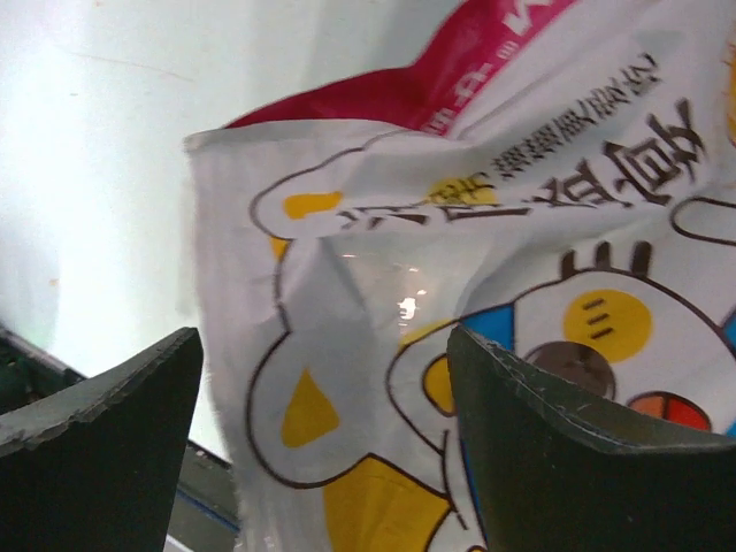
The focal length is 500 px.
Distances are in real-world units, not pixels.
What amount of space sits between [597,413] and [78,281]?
1.572 ft

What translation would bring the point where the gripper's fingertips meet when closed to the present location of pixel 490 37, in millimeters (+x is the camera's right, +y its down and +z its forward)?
(66, -121, 69)

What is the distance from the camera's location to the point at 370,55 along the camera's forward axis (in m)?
0.313

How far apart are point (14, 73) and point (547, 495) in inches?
20.58

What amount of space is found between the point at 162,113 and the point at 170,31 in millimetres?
59

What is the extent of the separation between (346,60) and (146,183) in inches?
7.69

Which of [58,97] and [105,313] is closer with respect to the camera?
[58,97]

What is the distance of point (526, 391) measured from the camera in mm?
97

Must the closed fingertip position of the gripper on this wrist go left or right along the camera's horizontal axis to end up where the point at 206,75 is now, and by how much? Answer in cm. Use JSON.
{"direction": "left", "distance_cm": 10.5}

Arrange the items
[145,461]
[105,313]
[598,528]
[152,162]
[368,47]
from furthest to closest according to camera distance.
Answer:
1. [105,313]
2. [152,162]
3. [368,47]
4. [145,461]
5. [598,528]

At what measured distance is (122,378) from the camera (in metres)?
0.094

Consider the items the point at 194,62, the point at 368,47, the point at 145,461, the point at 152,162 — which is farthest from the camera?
the point at 152,162

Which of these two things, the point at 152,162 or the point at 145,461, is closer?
the point at 145,461

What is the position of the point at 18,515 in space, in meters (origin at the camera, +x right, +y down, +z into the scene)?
(-0.044, 0.030, 0.058)

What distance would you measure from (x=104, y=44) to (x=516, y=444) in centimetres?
42.5

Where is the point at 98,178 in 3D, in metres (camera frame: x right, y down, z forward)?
(-0.234, -0.084, 0.410)

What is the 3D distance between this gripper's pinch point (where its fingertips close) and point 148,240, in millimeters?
316

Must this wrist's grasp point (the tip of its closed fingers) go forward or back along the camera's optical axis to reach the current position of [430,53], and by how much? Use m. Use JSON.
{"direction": "forward", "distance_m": 0.078}

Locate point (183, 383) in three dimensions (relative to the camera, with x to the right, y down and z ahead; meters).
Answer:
(-0.048, 0.028, 0.124)

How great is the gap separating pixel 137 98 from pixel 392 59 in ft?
0.686

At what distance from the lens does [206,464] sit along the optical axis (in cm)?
44.9

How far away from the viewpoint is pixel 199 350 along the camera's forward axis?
0.140 m

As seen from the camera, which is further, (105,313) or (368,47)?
(105,313)

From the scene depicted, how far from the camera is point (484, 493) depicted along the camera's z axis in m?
0.116

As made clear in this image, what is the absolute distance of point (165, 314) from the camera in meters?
0.423

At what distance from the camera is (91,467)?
75mm

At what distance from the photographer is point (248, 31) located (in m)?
0.334
